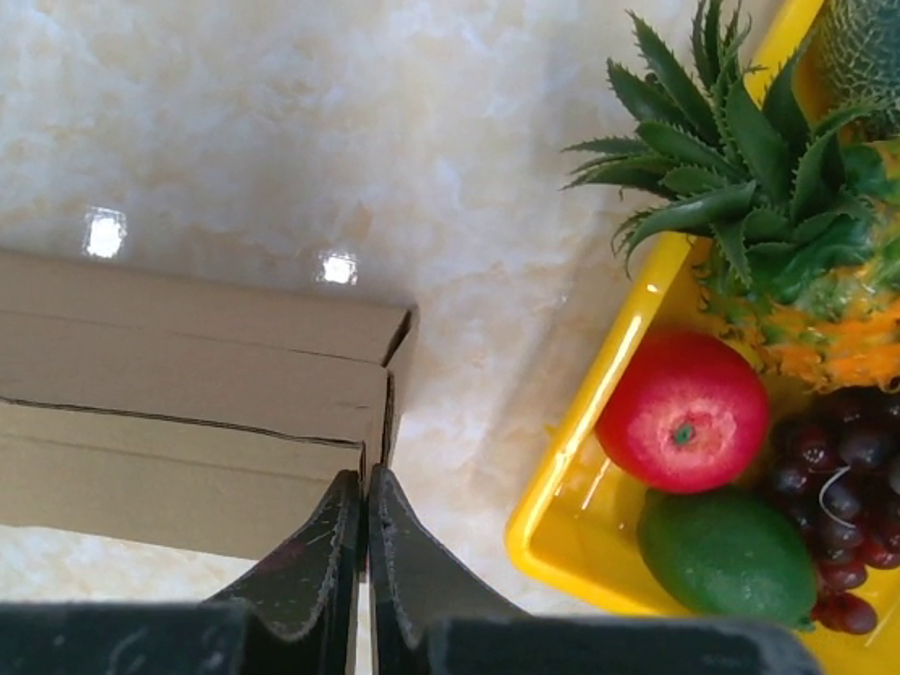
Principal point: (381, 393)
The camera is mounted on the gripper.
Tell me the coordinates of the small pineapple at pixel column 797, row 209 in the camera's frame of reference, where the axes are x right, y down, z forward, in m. 0.149, -0.066, 0.226
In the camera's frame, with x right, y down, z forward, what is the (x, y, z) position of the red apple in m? 0.133, 0.010, 0.278
